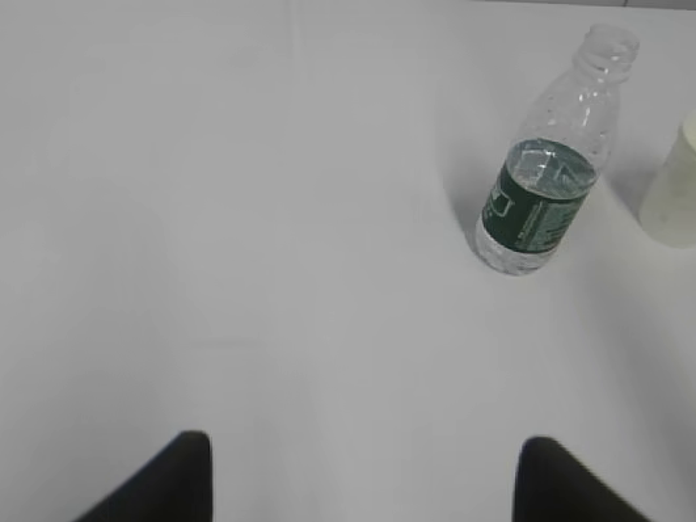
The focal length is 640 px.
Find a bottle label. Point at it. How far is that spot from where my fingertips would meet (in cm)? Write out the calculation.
Where the fingertips would meet: at (371, 463), depth: about 12.0 cm
Bottle label: at (526, 222), depth: about 41.7 cm
Forward = object depth - fingertip depth = 41.7 - 12.0 = 29.7 cm
Right of the fingertips: about 10.6 cm
Down from the fingertips: about -7.7 cm
Distance = sqrt(forward^2 + right^2 + down^2) = sqrt(29.7^2 + 10.6^2 + (-7.7)^2) = 32.5 cm
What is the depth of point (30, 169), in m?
0.443
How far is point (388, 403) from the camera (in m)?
0.378
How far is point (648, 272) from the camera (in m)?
0.485
